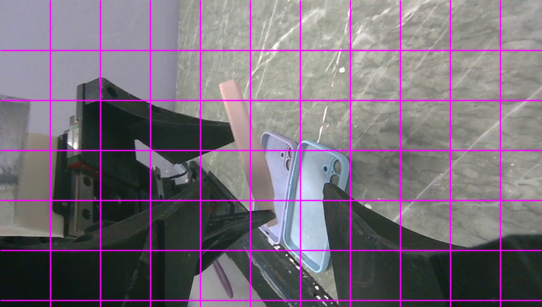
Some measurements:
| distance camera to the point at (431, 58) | 21.9 cm. |
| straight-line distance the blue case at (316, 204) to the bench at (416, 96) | 16.5 cm. |
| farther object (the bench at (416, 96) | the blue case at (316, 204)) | The blue case. |
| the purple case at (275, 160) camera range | 39.1 cm. |
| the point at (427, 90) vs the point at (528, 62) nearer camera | The point at (528, 62). |
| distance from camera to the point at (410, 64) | 23.2 cm. |
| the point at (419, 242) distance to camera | 7.0 cm. |
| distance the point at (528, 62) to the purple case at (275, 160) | 27.9 cm. |
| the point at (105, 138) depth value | 17.6 cm. |
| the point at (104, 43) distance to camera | 60.7 cm. |
